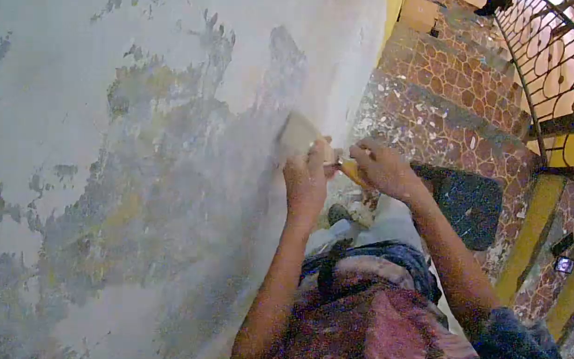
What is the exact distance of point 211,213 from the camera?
30.3 centimetres

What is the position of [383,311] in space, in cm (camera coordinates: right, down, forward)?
(11.7, 15.6, 30.4)

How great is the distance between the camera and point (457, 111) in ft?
4.297

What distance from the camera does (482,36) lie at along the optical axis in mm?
1944

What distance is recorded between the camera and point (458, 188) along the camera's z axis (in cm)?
122.9

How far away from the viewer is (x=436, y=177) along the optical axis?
49.42 inches

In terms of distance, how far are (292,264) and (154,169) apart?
0.819ft

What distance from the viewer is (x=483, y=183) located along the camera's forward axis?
120.7 centimetres

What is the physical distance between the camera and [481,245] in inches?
47.28

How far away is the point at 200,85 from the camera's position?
19.9 centimetres

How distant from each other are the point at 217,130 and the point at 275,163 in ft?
0.601

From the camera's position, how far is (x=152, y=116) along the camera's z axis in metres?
0.163

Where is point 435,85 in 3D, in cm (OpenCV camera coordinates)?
(83.4, -54.9, 139.9)

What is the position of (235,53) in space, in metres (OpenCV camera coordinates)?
(-0.042, -0.106, 0.220)
